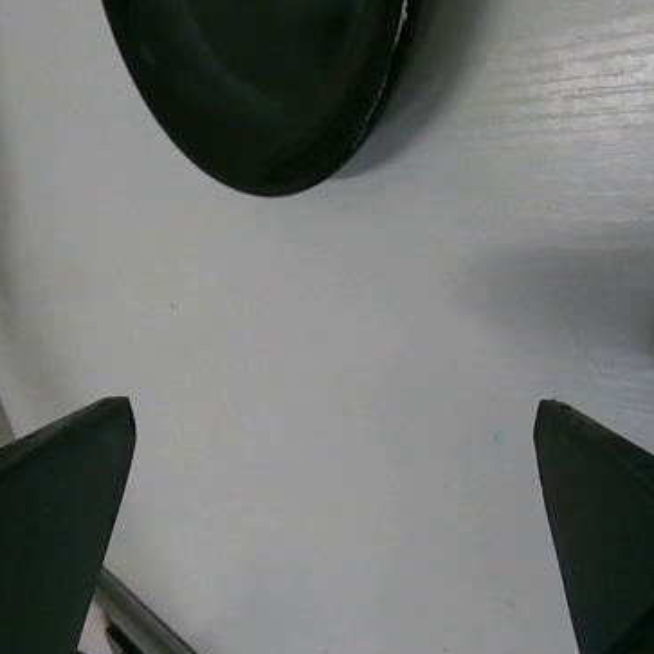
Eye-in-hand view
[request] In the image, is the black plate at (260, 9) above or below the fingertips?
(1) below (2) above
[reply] 2
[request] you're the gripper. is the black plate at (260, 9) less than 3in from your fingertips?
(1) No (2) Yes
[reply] 1
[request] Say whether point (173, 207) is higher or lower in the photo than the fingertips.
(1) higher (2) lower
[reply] 1
